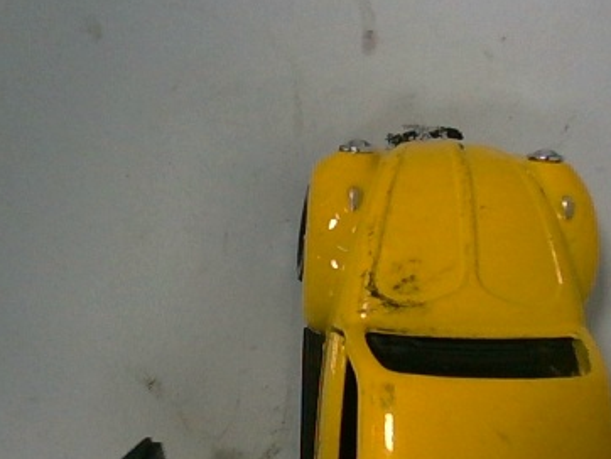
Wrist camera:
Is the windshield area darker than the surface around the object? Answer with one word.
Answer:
Yes
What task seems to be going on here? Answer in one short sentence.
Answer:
The camera seems to be positioned over a toy car, possibly to pick it up.
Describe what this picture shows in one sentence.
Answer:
A yellow toy car with dark windows and some black scuff marks sits on a smudged pale grey surface, seen from above.
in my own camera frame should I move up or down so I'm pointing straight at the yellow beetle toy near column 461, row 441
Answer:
up
